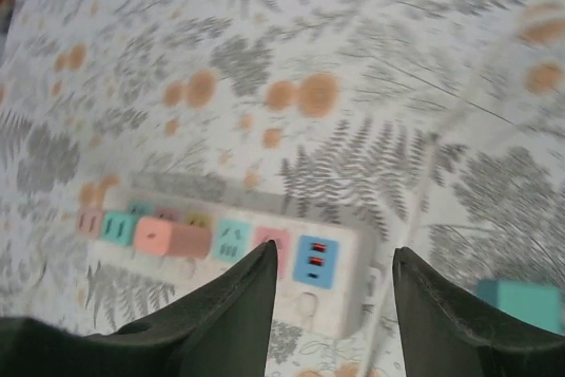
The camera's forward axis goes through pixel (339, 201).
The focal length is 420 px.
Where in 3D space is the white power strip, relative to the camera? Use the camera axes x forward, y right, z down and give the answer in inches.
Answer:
(11.6, -0.4, 1.6)
